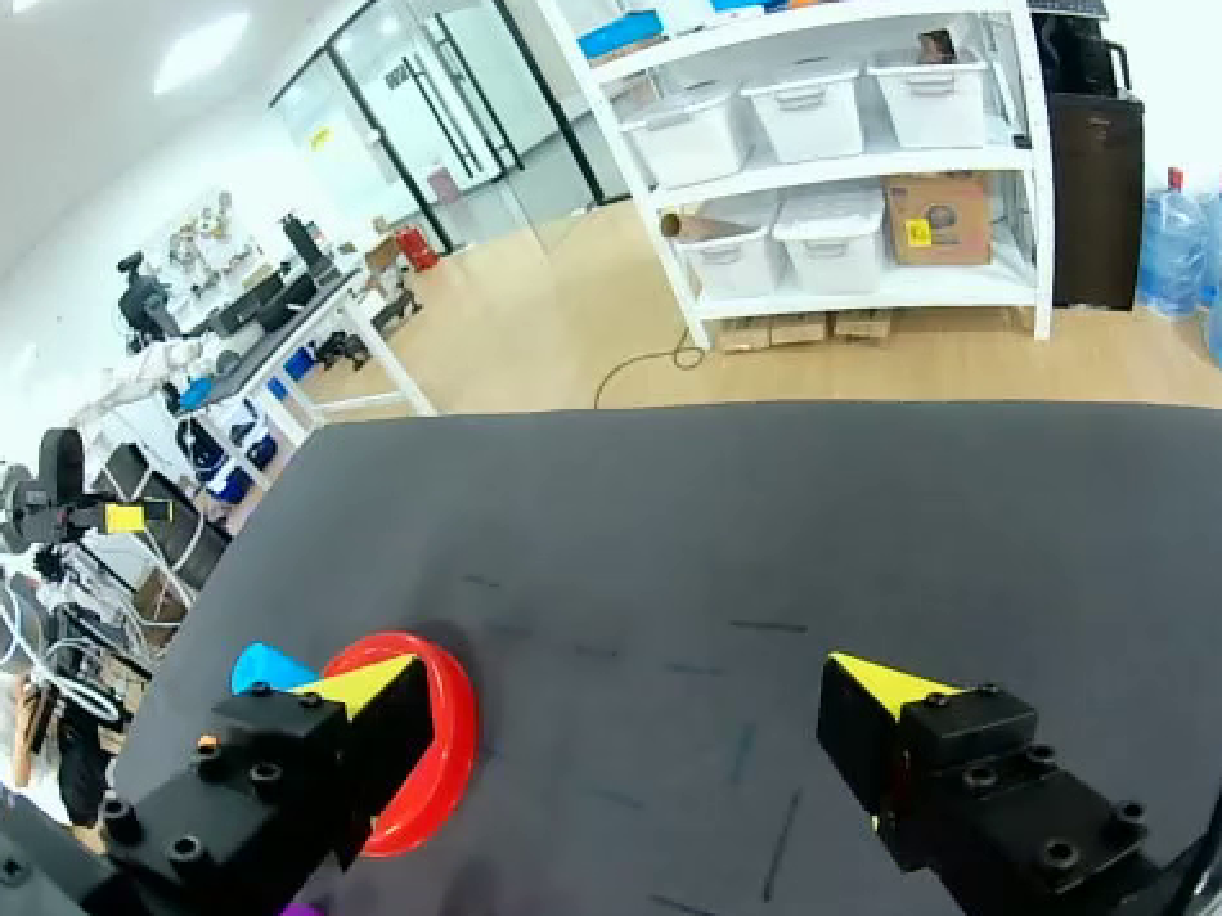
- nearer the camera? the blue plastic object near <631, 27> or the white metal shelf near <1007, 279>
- The blue plastic object
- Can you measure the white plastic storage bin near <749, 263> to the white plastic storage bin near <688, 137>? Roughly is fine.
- 41 centimetres
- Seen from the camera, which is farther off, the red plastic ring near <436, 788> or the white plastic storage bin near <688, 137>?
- The white plastic storage bin
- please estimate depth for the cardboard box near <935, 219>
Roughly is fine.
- 119 centimetres
